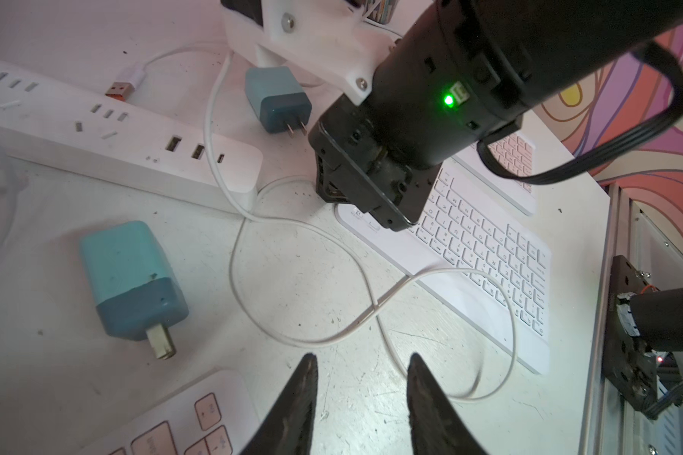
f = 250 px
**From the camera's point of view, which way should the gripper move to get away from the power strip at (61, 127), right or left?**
right

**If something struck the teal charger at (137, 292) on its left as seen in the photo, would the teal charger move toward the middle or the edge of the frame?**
the middle

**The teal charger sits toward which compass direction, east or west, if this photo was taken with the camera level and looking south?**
east

